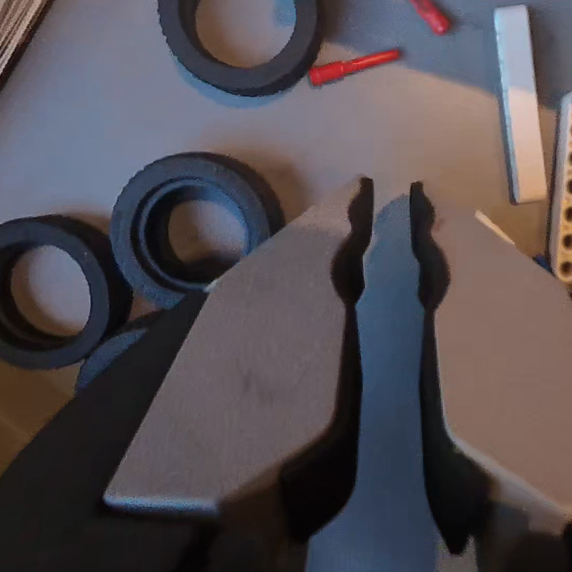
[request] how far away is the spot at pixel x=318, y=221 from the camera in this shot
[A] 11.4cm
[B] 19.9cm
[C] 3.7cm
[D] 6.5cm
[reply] A
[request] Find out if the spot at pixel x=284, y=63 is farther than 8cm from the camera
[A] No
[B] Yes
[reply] B
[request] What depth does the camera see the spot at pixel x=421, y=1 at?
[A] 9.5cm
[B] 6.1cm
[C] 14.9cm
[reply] C
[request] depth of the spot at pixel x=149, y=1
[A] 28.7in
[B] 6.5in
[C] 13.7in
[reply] B
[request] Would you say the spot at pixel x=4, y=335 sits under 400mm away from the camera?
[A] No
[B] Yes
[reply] B
